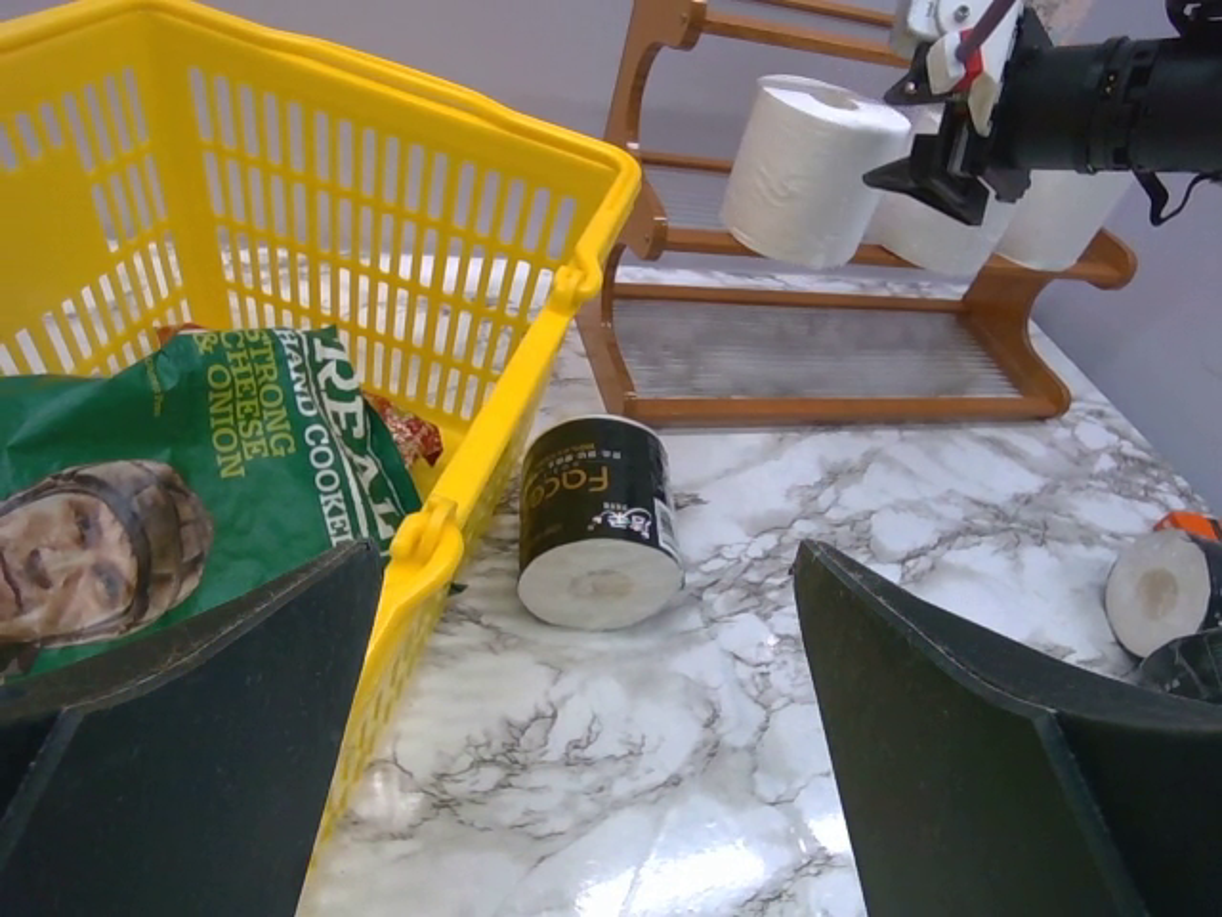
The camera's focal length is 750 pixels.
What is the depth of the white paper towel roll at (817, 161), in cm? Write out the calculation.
Physical span ≈ 12.5 cm
Opposite edges: (787, 260), (840, 88)
Apparent span = sqrt((840 - 787)^2 + (260 - 88)^2) = 180 px
Depth = focal length * physical span / apparent span = 750 * 12.5 / 180 = 52.1 cm
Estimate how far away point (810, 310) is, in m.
0.821
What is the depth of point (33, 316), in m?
0.410
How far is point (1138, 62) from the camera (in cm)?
33.3
